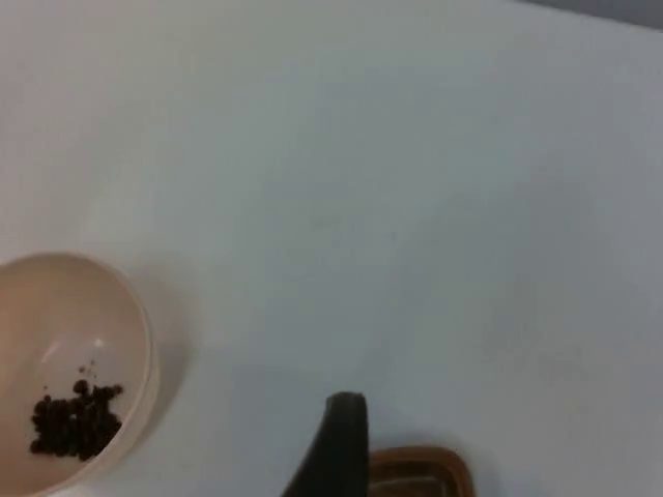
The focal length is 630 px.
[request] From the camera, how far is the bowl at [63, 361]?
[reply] roughly 42 centimetres
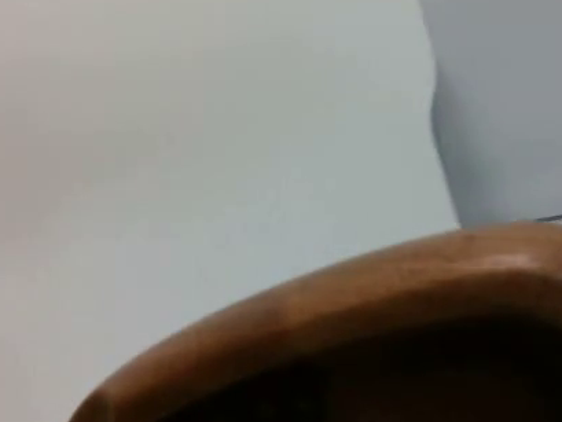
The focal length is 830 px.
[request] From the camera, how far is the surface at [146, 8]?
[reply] roughly 47 centimetres
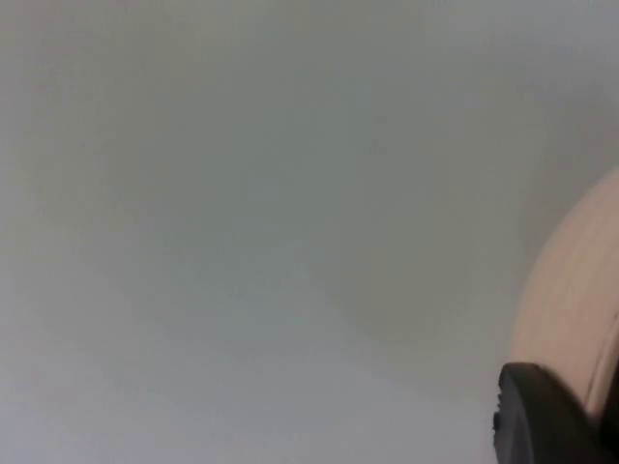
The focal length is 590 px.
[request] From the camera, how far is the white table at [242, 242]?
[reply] roughly 22 centimetres
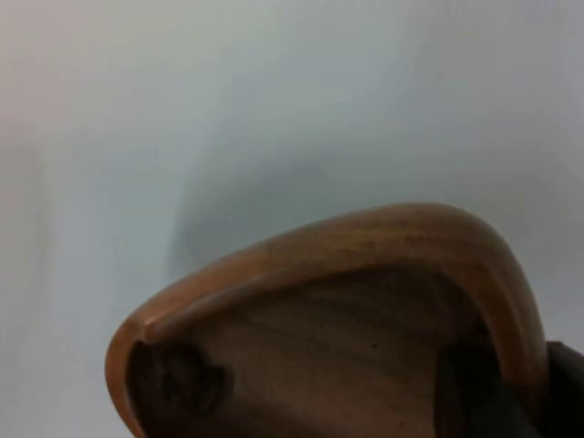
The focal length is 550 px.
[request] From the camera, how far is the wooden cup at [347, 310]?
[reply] roughly 12 centimetres
